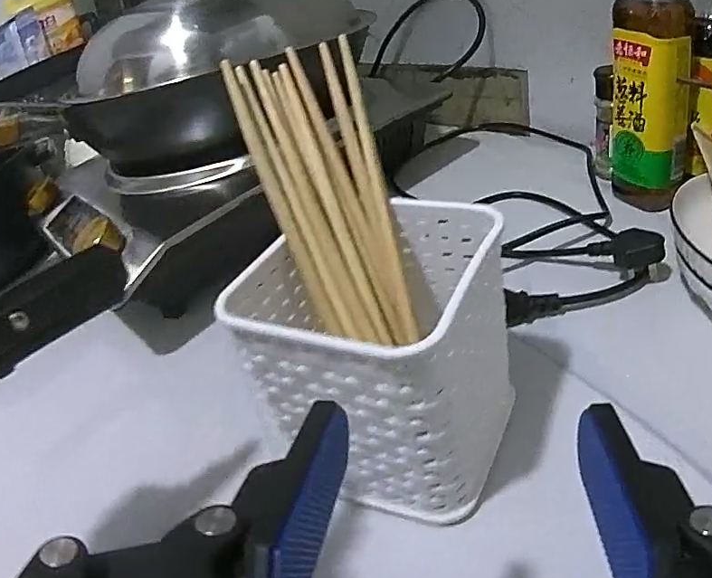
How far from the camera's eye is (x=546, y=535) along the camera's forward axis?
22.8cm

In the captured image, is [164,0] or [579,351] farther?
[164,0]

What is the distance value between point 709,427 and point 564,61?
1.426ft

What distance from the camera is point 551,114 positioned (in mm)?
579

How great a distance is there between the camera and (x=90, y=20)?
3.212 feet

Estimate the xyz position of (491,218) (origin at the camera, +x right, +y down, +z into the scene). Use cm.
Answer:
(6.1, -3.2, 24.2)

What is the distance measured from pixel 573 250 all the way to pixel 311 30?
0.28 metres

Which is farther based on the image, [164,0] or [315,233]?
[164,0]

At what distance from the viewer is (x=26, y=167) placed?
0.58 m

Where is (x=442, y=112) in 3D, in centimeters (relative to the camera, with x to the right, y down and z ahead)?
(10.4, -21.9, 66.0)

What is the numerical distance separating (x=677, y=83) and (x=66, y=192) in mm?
599

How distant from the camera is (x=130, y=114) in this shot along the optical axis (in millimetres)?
401

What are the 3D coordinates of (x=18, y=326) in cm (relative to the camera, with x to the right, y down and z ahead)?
(-9.9, 1.1, 14.0)

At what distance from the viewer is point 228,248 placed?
44.1 centimetres

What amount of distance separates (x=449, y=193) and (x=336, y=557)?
1.210 ft

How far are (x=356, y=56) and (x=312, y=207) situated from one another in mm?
277

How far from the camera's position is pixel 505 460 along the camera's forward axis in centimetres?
26.8

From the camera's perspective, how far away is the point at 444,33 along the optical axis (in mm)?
615

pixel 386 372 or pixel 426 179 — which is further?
pixel 426 179

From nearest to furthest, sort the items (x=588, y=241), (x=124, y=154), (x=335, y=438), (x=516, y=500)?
(x=335, y=438) → (x=516, y=500) → (x=588, y=241) → (x=124, y=154)

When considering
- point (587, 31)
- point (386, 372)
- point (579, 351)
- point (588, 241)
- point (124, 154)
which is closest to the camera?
point (386, 372)

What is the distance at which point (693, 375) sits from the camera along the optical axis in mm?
276

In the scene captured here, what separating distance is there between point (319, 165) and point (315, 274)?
0.06m
